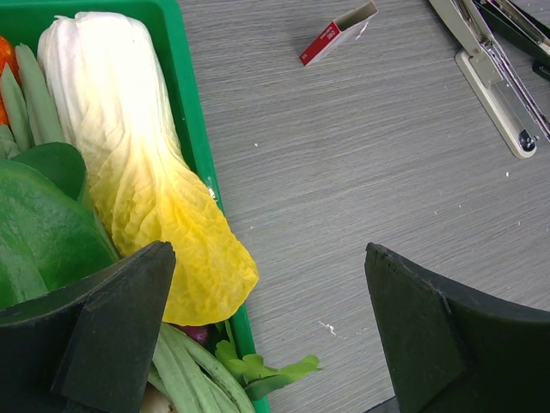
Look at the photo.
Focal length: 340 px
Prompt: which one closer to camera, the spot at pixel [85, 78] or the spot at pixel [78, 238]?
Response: spot at pixel [78, 238]

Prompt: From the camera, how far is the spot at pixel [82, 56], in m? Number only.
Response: 0.191

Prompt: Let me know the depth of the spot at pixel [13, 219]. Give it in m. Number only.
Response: 0.117

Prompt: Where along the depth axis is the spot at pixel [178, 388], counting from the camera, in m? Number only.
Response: 0.173

